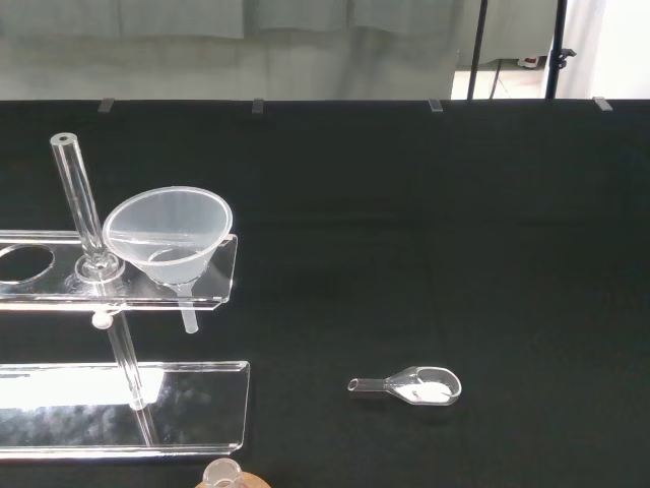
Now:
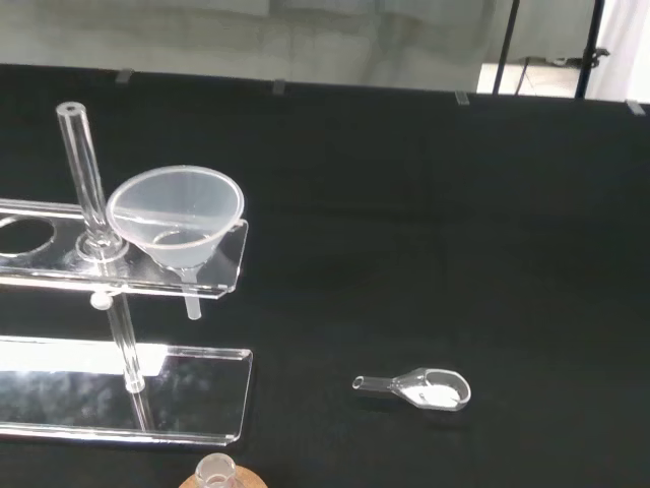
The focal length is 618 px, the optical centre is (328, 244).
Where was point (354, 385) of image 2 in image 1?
[350, 388]
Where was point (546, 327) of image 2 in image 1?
[530, 319]
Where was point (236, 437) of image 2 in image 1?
[239, 445]
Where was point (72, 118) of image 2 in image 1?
[65, 147]
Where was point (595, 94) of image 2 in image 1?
[565, 93]
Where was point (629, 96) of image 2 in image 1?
[595, 93]
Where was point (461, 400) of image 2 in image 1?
[453, 394]
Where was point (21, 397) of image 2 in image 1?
[29, 421]
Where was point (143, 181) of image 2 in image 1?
[135, 203]
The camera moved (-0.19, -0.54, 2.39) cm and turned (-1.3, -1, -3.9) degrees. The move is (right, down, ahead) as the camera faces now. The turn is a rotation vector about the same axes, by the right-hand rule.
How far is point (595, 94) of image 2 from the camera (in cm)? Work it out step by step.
Same point in image 1: (565, 93)
Lens distortion: small
Without the rotation = (565, 93) rotated by (1.3, 1, 3.9) degrees = (589, 94)
Parallax in x = 589 - 595 = -6 px, too small to triangulate
Estimated depth ~ 131.8 cm
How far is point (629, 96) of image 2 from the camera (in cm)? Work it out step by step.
Same point in image 1: (595, 93)
Lens distortion: small
Without the rotation = (595, 93) rotated by (1.3, 1, 3.9) degrees = (620, 96)
Parallax in x = 620 - 629 = -9 px, too small to triangulate
Estimated depth ~ 122.4 cm
